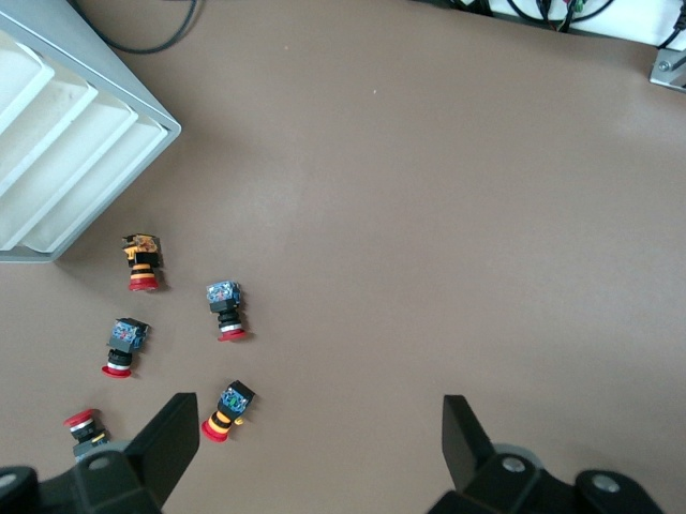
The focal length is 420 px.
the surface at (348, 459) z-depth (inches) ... 21.7
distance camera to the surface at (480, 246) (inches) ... 20.9
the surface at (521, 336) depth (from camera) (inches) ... 20.6
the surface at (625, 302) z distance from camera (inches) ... 20.0
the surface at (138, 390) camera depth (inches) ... 23.5
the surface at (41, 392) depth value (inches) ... 24.3
